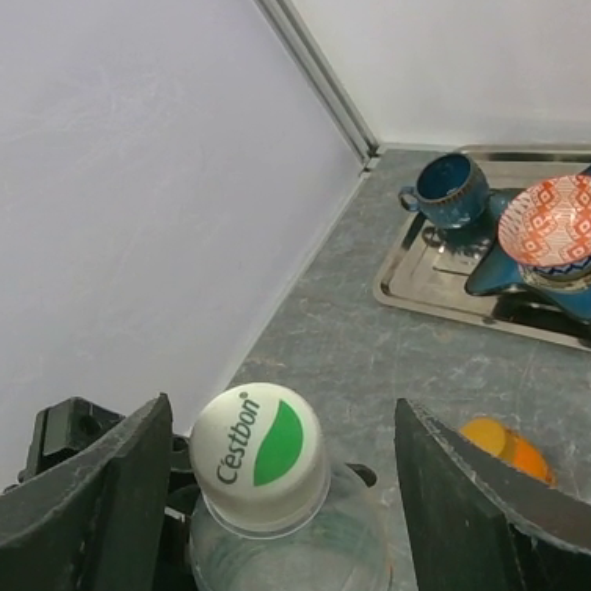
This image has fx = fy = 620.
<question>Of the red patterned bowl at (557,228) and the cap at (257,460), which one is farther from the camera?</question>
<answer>I'd go with the red patterned bowl.</answer>
